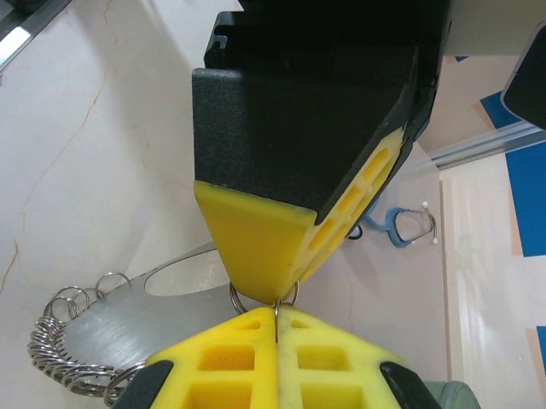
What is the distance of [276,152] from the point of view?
80 millimetres

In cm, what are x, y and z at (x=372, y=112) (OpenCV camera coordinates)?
(2.2, -2.0, 7.3)

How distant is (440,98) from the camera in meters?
0.687

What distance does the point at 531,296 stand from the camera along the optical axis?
0.568 meters

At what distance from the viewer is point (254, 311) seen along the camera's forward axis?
8.6 centimetres

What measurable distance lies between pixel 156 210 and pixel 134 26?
17.1 cm

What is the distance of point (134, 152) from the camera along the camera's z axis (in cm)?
27.1

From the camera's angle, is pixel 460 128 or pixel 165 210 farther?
pixel 460 128

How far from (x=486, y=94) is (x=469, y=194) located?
21.4cm

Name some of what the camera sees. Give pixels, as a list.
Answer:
- keyring (49, 350)

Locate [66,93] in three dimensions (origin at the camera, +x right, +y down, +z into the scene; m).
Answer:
(-0.151, -0.082, 0.245)

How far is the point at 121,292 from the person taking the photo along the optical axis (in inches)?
9.39

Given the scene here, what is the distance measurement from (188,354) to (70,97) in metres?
0.249

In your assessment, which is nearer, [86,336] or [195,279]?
[86,336]

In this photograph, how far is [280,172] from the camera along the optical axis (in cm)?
7.9

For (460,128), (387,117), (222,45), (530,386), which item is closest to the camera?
(387,117)

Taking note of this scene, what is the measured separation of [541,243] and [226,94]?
72.0 centimetres

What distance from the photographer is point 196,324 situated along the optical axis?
10.74 inches
